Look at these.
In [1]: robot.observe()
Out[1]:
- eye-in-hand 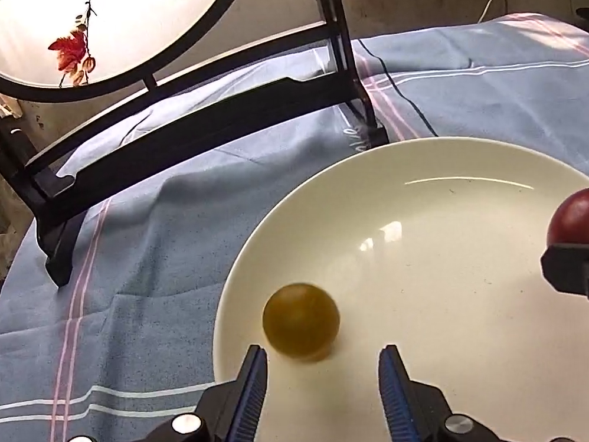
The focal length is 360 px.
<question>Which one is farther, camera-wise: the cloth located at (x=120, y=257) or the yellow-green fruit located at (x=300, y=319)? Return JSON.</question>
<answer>{"value": "cloth"}</answer>
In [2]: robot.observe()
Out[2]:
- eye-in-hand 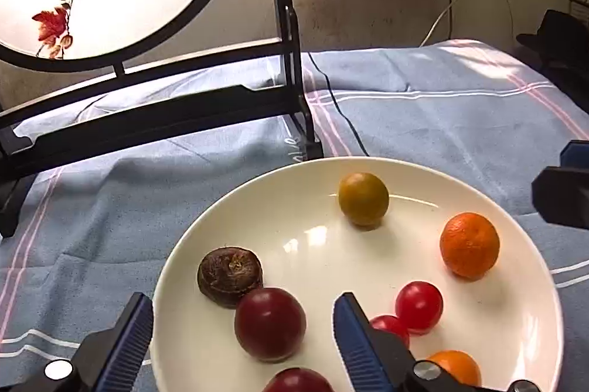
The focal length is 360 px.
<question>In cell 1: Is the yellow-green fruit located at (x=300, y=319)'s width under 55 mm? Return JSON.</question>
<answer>{"value": true}</answer>
